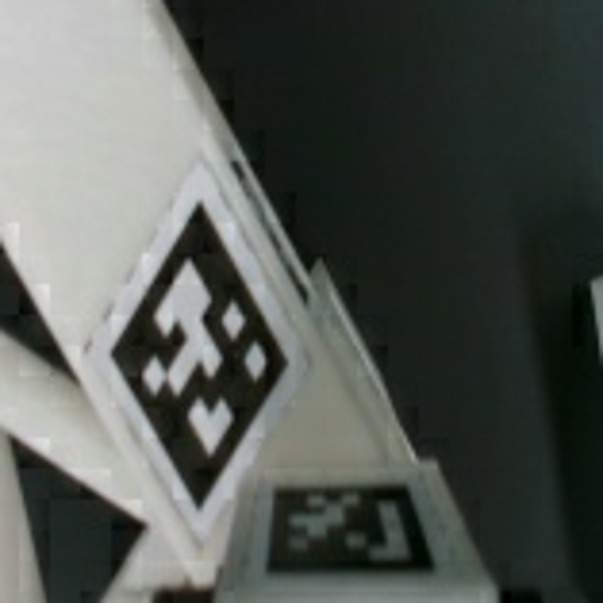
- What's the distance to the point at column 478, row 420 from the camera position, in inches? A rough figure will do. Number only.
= 8
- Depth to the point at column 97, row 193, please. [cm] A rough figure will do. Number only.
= 9
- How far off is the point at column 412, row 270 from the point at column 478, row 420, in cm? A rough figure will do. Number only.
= 4
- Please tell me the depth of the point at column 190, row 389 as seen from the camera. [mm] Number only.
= 94
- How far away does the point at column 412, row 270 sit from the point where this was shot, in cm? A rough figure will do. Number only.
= 20
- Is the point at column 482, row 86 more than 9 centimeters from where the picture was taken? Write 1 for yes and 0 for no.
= 1
